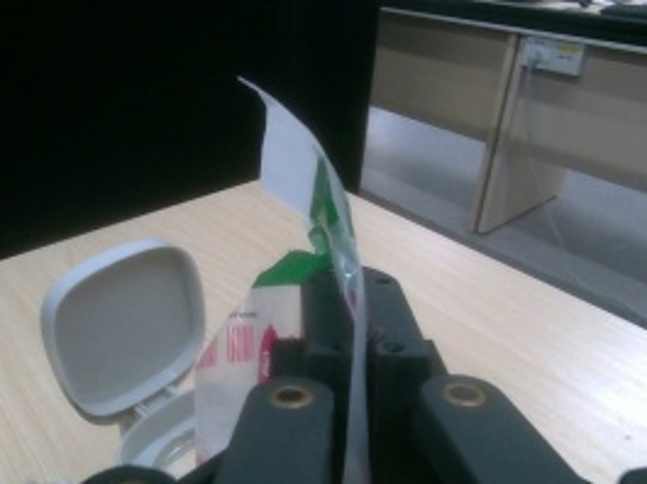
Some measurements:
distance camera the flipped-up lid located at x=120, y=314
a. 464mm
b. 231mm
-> b. 231mm
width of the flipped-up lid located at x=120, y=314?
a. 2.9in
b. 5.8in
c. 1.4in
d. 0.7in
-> a. 2.9in
